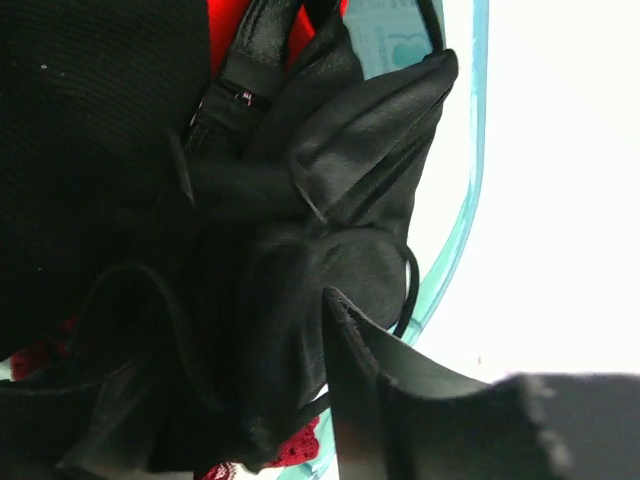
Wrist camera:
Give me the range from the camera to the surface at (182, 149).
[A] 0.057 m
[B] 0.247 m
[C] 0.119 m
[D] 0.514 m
[C]
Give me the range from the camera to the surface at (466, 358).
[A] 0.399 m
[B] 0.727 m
[B]
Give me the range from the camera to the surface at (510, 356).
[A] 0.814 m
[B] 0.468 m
[A]
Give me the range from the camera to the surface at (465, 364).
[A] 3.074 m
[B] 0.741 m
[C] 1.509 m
[B]
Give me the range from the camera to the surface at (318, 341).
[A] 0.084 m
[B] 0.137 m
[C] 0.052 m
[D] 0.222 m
[B]
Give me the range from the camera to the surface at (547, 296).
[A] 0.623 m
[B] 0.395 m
[A]
